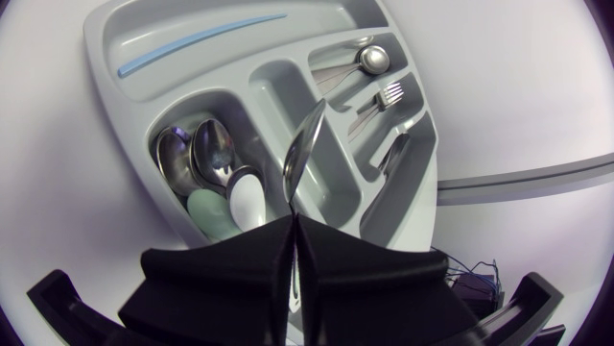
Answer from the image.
The maximum extent of the metal spoon at (212, 143) is roughly 0.038 m.
The tray sits 0.163 m from the camera.
As the crow flies, the blue strip at (169, 48) to the metal spoon at (212, 143) is 0.080 m.
From the viewpoint of this photo, the metal spoon at (212, 143) is 0.121 m away.
Relative to the camera, the blue strip sits at a depth of 0.119 m.
